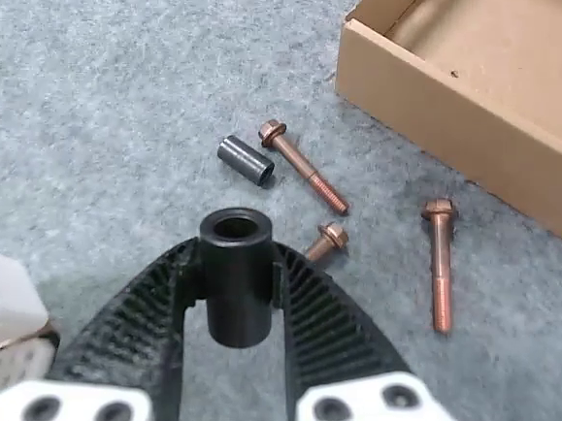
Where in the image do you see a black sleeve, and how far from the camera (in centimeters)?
(237,298), 12.7 centimeters

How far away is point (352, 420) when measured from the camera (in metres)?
0.077

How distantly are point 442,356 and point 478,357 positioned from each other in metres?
0.018

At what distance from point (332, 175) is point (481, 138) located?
0.279 ft

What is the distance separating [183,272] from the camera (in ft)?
0.385

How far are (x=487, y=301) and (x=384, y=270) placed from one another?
0.182 feet

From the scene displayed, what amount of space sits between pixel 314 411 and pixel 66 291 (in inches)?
8.82

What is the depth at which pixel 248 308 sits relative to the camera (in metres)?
0.130

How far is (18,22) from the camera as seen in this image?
332 millimetres

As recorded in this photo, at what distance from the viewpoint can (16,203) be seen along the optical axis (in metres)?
0.280

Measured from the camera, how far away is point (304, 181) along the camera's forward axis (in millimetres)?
275

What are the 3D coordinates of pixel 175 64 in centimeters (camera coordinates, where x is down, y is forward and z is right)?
(-10.4, 31.0, -7.6)

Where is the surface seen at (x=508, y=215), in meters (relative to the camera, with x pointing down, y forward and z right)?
(0.003, 0.260, 0.130)

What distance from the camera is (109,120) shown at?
0.976ft

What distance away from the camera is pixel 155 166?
28.4 cm

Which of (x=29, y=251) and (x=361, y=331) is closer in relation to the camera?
(x=361, y=331)

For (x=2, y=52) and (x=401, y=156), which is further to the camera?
(x=2, y=52)

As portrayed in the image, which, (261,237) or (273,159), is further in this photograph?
(273,159)
